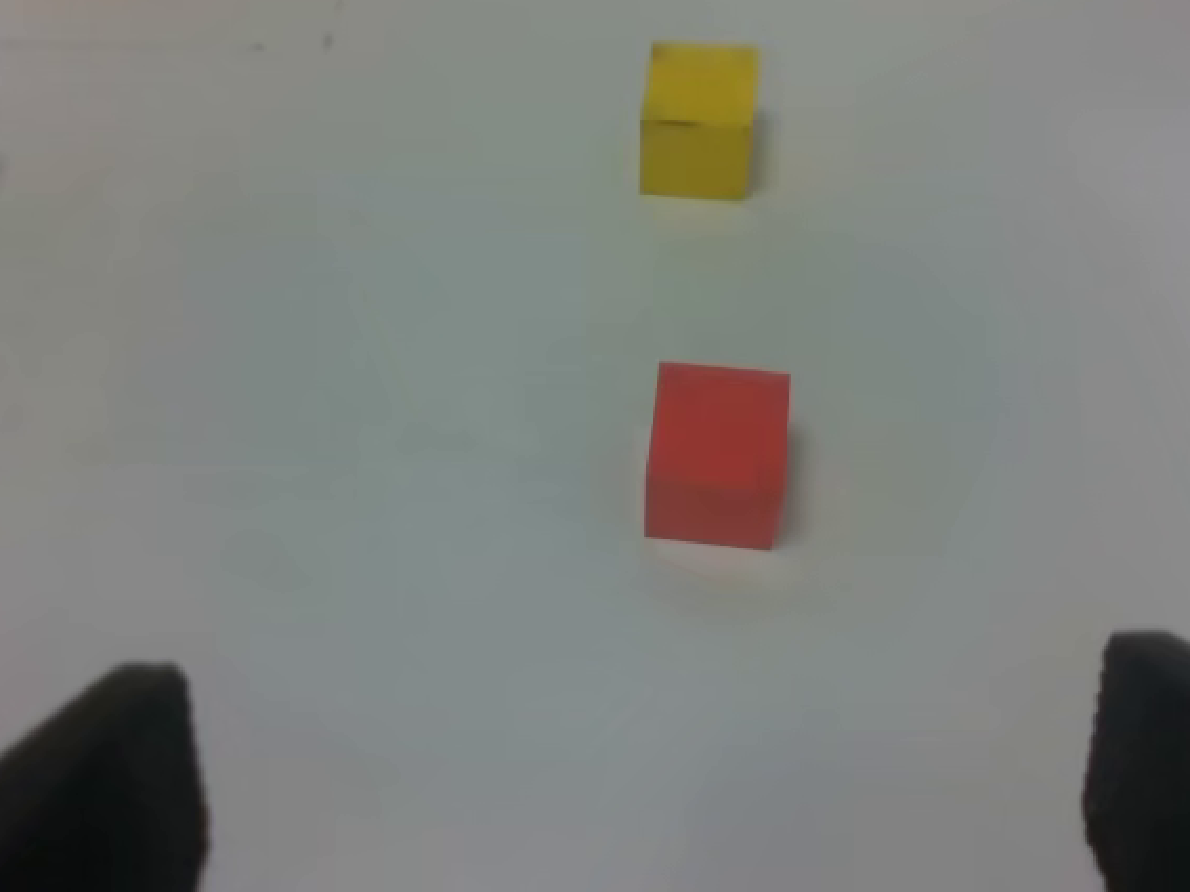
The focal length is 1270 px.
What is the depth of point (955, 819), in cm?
34.5
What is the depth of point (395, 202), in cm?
48.6
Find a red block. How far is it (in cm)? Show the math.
Pixel: (723, 418)
Endpoints: (709, 541), (727, 368)
Apparent size = √((727 − 709)² + (541 − 368)²) = 174 px
True size ≈ 5.3 cm
Depth = focal length × true size ÷ apparent size = 1270 × 5.3 ÷ 174 = 38.7 cm
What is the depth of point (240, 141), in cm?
50.7
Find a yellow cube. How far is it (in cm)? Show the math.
Pixel: (699, 110)
Endpoints: (694, 198), (703, 45)
Apparent size = √((703 − 694)² + (198 − 45)²) = 153 px
True size ≈ 5.5 cm
Depth = focal length × true size ÷ apparent size = 1270 × 5.5 ÷ 153 = 45.7 cm
